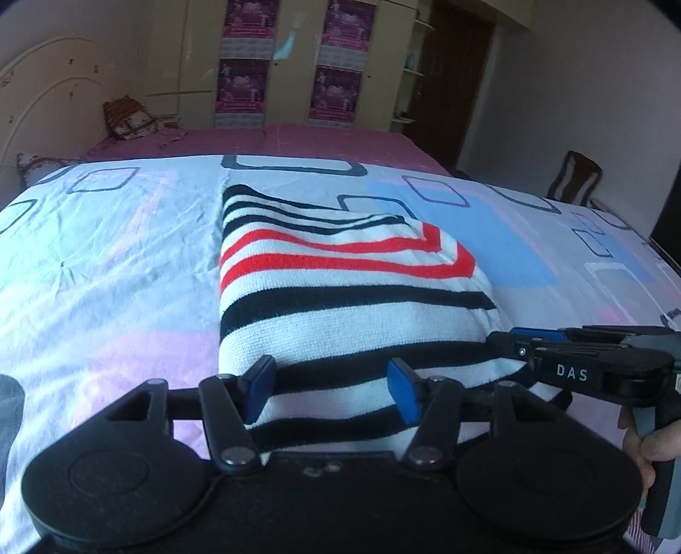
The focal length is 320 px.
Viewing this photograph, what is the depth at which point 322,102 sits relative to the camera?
2187mm

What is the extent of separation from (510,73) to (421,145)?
1354mm

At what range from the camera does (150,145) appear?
4.178ft

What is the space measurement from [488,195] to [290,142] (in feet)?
3.685

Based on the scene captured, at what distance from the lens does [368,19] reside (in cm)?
177.0

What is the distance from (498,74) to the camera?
250.0cm

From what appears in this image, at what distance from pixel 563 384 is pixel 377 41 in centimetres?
268.4

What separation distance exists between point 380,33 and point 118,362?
8.922 feet

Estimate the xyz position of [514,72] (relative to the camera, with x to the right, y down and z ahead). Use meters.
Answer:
(1.854, -2.225, 2.282)

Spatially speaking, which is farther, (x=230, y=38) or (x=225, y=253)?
(x=230, y=38)

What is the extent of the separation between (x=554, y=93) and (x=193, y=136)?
9.620ft

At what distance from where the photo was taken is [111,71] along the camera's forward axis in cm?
108.1

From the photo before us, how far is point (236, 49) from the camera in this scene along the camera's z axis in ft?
5.680

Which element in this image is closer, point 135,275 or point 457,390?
point 457,390

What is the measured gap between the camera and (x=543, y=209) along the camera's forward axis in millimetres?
645

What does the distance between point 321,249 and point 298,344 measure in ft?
0.295

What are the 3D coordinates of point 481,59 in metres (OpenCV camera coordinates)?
(1.600, -2.488, 2.491)

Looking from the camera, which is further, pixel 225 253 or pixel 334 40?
pixel 334 40

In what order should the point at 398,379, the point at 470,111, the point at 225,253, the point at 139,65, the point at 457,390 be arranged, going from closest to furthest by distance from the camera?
1. the point at 457,390
2. the point at 398,379
3. the point at 225,253
4. the point at 139,65
5. the point at 470,111

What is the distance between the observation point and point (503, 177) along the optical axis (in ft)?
9.013

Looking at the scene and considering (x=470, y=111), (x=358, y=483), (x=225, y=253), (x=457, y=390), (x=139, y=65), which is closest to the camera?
(x=358, y=483)

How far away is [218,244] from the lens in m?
0.288

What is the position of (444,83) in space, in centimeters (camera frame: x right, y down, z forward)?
(114.4, -212.9, 264.1)
